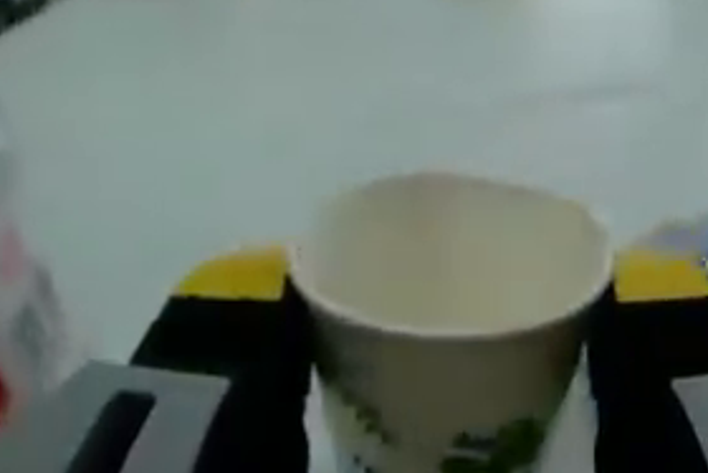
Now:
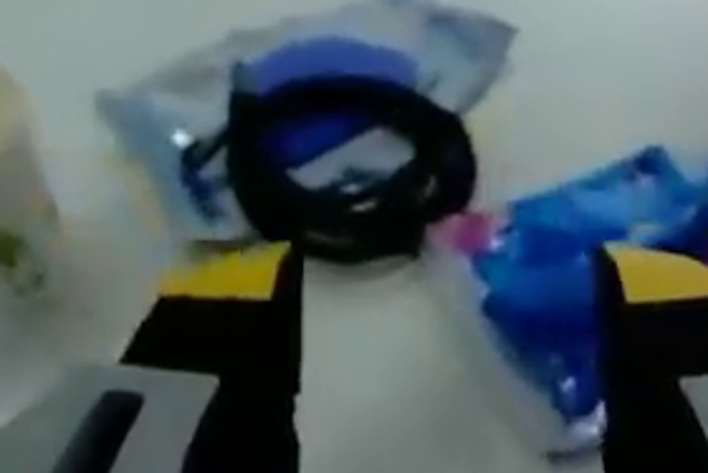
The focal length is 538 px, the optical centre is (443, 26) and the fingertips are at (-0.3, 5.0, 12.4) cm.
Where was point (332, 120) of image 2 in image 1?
out of view
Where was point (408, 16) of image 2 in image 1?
out of view
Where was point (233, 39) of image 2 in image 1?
[666, 231]
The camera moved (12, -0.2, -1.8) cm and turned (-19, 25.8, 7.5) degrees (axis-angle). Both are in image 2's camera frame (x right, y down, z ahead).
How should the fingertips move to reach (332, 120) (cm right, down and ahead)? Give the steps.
Same point in image 1: out of view, so can't triangulate
Depth ≈ 25.7 cm
Right of the camera = (x − centre x) × depth / focal length = (332 − 443) × 25.7 / 538 = -5.3 cm
Down from the camera = (y − centre y) × depth / focal length = (120 − 26) × 25.7 / 538 = 4.5 cm
From the fingertips = (right, down, depth) − fingertips = (-5.3, 4.5, 25.7) − (-0.3, 5.0, 12.4) = (-5.0, -0.5, 13.3) cm
Is that point where the fingertips would close? no
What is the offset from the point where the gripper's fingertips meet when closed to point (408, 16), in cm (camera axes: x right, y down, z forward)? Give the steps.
Same point in image 1: out of view, so can't triangulate
Depth ≈ 33.9 cm
Right of the camera = (x − centre x) × depth / focal length = (408 − 443) × 33.9 / 538 = -2.2 cm
Down from the camera = (y − centre y) × depth / focal length = (16 − 26) × 33.9 / 538 = -0.6 cm
From the fingertips = (right, down, depth) − fingertips = (-2.2, -0.6, 33.9) − (-0.3, 5.0, 12.4) = (-1.9, -5.6, 21.5) cm
Is that point where the fingertips would close? no
